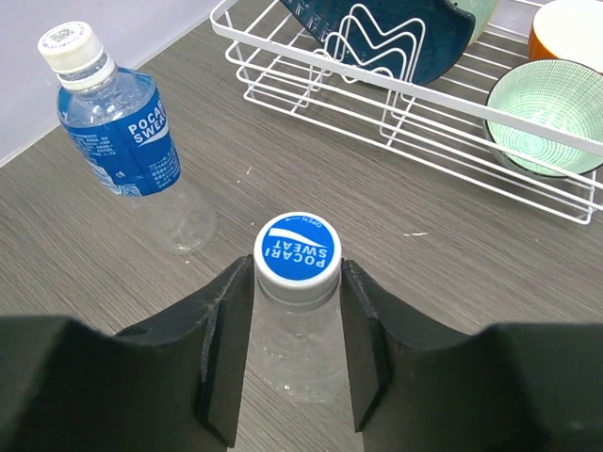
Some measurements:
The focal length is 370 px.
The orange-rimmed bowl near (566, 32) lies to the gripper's right.
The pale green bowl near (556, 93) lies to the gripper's right.
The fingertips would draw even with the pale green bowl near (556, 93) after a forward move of 23 cm.
